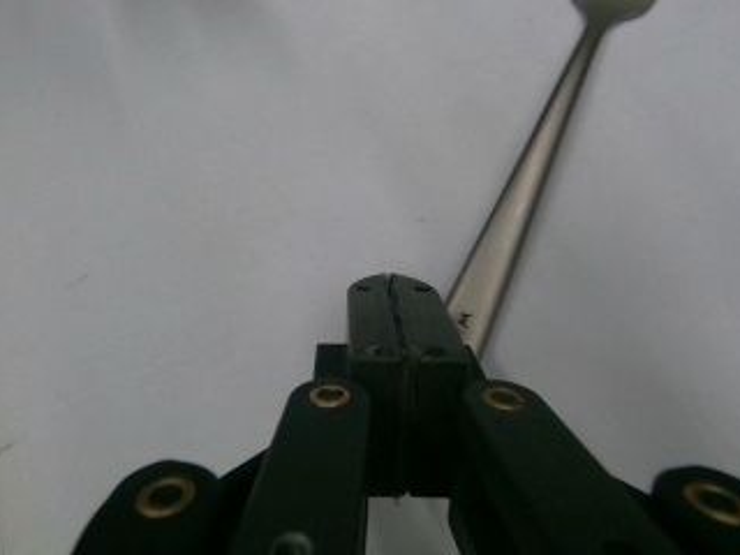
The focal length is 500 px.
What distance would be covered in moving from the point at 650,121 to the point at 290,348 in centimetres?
10.7

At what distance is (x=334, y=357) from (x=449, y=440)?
0.022m

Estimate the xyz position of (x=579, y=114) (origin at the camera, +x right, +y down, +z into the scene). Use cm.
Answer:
(5.4, -4.2, 13.3)

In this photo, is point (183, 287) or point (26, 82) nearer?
point (183, 287)

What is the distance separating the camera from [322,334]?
117 millimetres

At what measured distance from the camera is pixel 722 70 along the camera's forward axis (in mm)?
135

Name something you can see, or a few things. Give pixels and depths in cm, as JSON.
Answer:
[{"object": "fork handle", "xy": [523, 197], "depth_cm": 12.5}]

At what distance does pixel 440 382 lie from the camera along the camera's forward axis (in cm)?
7.3

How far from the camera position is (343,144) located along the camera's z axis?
0.135 m

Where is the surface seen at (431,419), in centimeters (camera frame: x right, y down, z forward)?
(0.9, 2.0, 7.3)

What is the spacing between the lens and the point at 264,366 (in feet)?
0.379

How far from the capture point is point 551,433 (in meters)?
0.062

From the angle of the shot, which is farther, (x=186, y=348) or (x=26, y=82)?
(x=26, y=82)

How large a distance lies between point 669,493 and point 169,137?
13.8 cm

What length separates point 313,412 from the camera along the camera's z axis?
6.5cm

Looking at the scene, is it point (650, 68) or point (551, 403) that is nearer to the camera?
point (551, 403)

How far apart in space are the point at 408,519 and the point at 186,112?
0.122 meters

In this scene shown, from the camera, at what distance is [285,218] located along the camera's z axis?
0.129 meters
